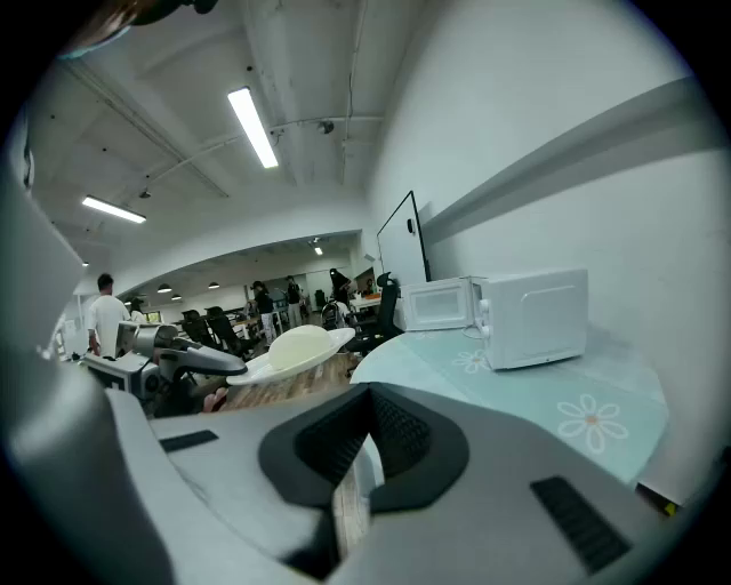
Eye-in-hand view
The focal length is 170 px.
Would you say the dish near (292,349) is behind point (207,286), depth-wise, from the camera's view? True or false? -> false
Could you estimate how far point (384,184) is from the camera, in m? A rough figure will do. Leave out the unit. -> 2.09
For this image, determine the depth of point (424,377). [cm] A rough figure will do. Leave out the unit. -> 48
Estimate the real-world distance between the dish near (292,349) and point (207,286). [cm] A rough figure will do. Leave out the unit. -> 639
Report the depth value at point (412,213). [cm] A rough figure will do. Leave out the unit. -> 129
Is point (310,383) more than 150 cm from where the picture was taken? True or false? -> true
